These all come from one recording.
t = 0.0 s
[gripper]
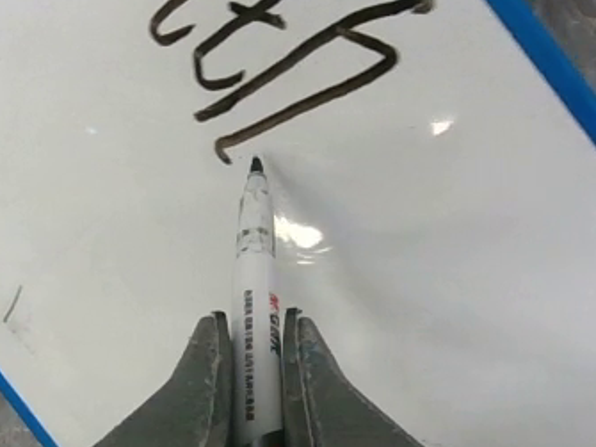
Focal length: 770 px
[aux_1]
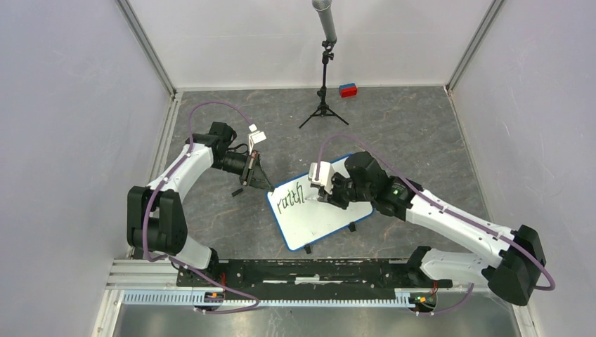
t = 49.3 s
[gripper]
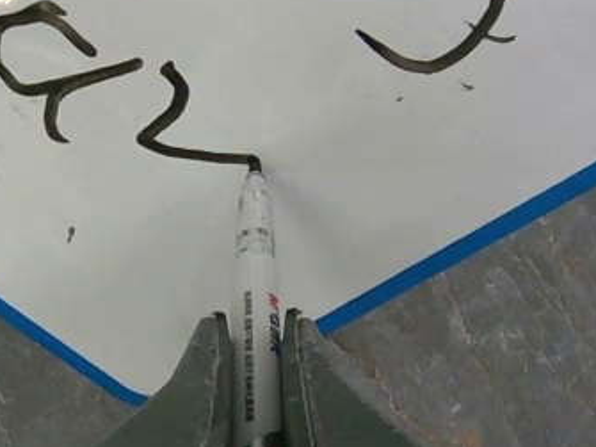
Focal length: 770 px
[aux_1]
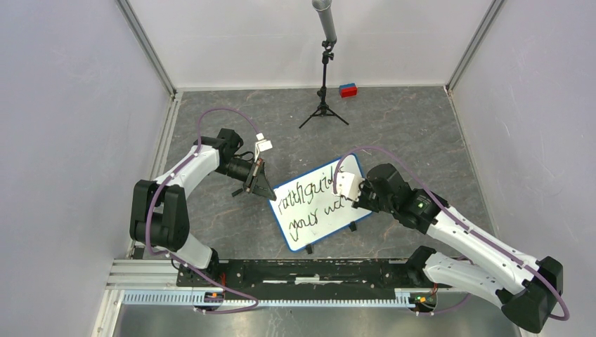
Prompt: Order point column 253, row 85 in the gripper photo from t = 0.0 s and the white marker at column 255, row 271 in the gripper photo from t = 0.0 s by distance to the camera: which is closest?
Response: The white marker at column 255, row 271 in the gripper photo from t = 0.0 s.

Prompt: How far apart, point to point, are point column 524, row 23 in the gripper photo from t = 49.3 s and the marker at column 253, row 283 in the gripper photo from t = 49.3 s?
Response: 3.1 inches.

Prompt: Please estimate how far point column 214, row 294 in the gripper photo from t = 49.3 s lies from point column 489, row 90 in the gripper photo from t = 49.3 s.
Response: 3.7 inches.

